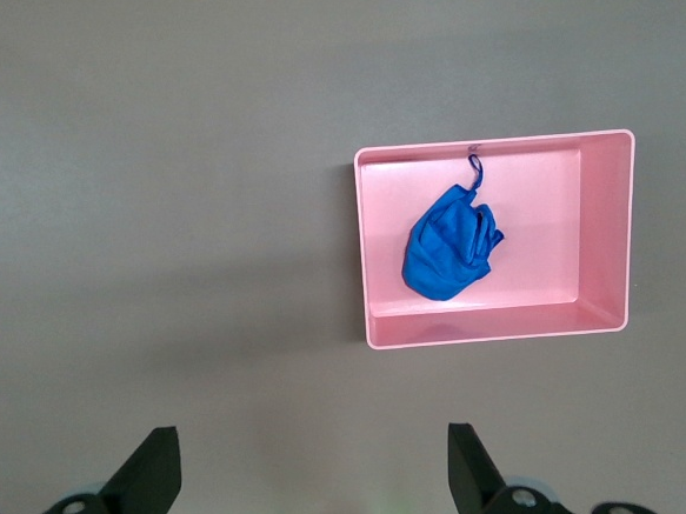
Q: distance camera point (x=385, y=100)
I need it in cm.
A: The camera is 60.1 centimeters from point (x=385, y=100).
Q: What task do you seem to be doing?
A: I seem to be either picking a blue fabric item out of a pink bin or placing it in there.
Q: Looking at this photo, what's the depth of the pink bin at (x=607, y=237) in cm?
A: 57.0 centimeters from the camera.
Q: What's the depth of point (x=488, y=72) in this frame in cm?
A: It's about 59.5 centimeters away.
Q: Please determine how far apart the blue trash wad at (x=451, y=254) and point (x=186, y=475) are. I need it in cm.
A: Somewhere around 52.3 centimeters.
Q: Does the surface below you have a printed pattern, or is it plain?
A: It is plain grey, with only soft shadows and faint reflections on it.
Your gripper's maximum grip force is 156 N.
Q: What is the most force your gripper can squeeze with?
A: 156 N
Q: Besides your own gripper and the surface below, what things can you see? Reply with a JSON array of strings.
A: ["pink rectangular bin", "crumpled blue fabric item with a loop"]
